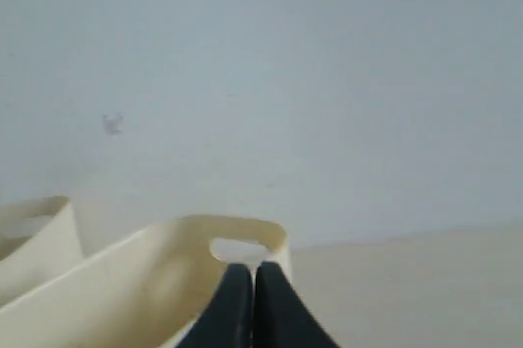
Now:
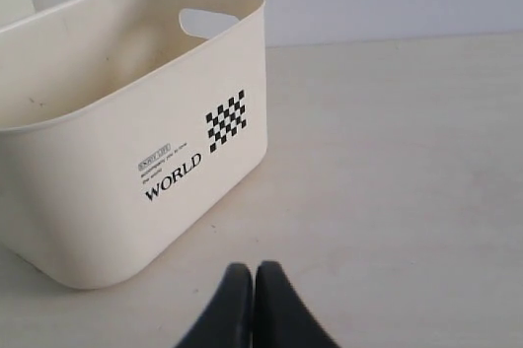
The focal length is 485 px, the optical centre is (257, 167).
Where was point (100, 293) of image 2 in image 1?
out of view
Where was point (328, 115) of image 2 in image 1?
[362, 328]
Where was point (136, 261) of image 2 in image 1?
out of view
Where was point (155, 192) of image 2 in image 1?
out of view
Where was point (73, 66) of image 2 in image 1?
[112, 305]
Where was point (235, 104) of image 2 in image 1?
hidden
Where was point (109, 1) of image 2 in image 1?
[146, 240]
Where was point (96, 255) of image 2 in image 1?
out of view
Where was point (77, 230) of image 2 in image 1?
out of view
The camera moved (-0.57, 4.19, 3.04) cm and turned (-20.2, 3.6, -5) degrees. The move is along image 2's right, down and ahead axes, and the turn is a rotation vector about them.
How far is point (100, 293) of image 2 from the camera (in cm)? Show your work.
Match in image 1: out of view, so can't triangulate
Depth ≈ 34.7 cm
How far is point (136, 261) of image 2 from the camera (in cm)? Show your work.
Match in image 1: out of view, so can't triangulate
Depth ≈ 34.5 cm
